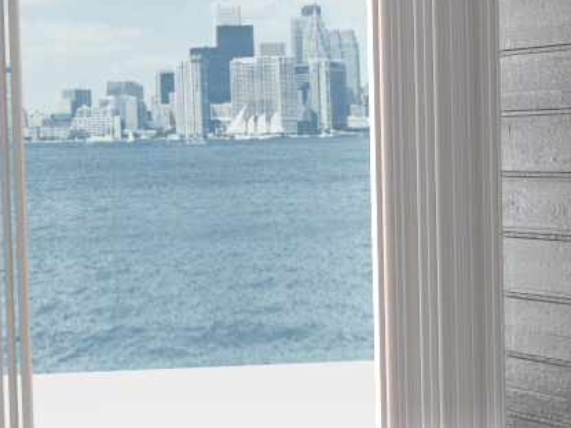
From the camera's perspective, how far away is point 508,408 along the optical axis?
2.61 m

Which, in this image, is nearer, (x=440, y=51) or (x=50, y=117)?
(x=440, y=51)

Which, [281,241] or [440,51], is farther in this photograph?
[281,241]

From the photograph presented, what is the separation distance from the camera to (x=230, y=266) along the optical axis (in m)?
31.9

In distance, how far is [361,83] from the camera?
3201 cm

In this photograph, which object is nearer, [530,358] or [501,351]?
[530,358]

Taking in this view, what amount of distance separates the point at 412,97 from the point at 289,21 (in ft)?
95.3

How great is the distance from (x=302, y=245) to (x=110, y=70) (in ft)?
22.1

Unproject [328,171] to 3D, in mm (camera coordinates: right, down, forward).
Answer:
(1111, -1122, 32055)

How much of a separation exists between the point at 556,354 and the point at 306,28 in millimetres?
29707

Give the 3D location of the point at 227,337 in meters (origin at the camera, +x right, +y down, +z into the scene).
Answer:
(-1.52, 3.24, 32.02)

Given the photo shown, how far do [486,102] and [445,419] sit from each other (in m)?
0.82

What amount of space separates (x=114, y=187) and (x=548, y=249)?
29.4 metres

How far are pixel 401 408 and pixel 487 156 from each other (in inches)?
27.3

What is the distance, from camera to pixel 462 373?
318cm

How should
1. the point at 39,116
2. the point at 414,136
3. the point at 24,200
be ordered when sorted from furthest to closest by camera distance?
1. the point at 39,116
2. the point at 414,136
3. the point at 24,200

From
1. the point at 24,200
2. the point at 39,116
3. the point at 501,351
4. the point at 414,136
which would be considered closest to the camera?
the point at 24,200

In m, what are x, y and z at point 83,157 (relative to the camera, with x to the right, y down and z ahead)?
(-5.22, -1.46, 31.28)

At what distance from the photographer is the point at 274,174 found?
31.9 meters

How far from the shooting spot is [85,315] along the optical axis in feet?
103

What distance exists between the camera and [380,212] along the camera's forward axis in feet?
9.81

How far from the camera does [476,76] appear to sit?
318 cm

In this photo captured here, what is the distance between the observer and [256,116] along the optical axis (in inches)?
1250
